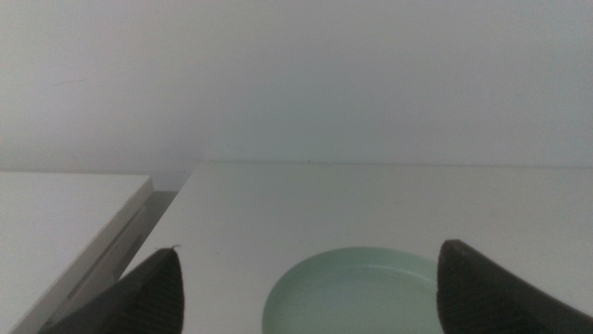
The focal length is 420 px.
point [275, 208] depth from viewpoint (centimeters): 52
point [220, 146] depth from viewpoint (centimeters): 65
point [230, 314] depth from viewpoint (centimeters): 36
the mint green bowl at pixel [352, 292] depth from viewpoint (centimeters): 38
